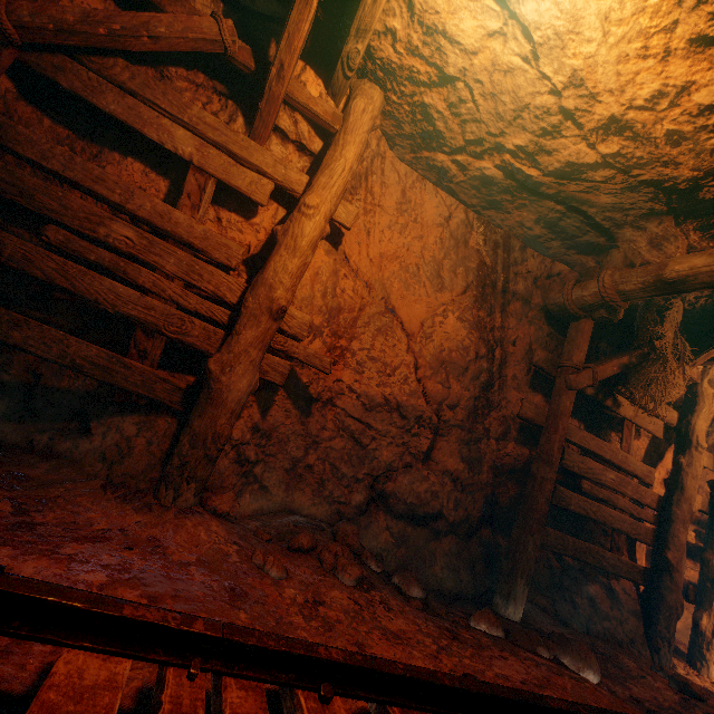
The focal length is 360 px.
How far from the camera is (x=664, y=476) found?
5.80m

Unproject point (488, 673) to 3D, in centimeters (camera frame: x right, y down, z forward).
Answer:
(80, 194, 219)

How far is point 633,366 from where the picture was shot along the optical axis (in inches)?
183

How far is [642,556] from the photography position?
562 centimetres

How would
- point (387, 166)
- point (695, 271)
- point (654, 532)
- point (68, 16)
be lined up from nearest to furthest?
1. point (68, 16)
2. point (695, 271)
3. point (387, 166)
4. point (654, 532)

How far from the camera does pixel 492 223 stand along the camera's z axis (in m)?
4.93

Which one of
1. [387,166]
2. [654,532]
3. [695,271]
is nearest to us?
[695,271]

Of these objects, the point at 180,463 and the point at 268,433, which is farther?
the point at 268,433

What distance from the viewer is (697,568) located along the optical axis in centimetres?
634

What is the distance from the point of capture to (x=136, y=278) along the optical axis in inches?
118

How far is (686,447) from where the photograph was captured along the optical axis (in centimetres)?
520

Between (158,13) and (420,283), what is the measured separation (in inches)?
137

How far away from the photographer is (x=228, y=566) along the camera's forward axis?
7.76ft

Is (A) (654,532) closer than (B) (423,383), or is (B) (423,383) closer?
(B) (423,383)

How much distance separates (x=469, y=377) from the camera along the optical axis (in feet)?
15.0

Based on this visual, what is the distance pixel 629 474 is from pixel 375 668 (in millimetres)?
5235

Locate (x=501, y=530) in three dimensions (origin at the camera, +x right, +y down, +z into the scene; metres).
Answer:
(1.97, 2.36, 4.86)

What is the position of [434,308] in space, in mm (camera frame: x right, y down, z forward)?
(992, -621, 4566)

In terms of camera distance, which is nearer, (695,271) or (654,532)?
(695,271)

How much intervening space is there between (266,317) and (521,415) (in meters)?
3.25

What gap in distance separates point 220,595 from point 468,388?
348 centimetres

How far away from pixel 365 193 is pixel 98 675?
14.9 ft

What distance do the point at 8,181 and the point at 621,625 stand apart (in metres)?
7.96
